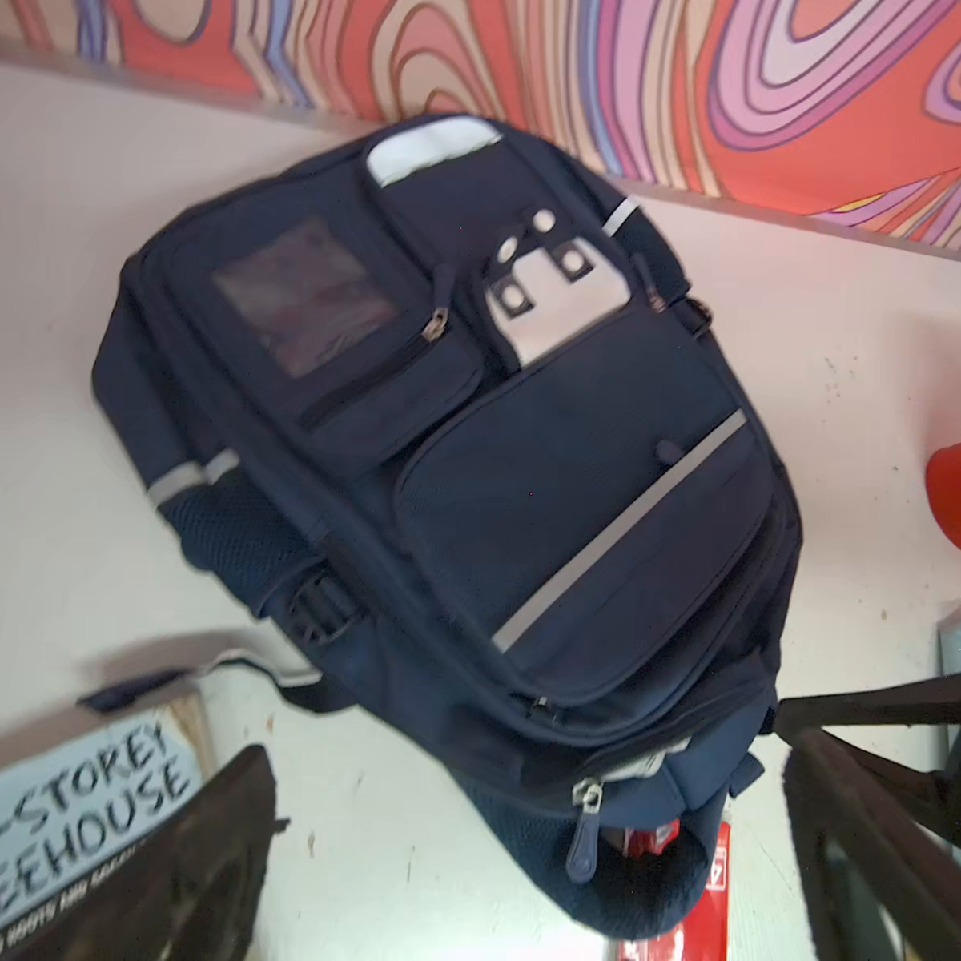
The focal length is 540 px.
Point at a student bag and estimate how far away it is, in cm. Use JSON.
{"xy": [529, 499], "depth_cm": 29.8}
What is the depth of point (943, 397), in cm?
57.9
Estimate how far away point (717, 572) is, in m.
0.312
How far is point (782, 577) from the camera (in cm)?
34.2
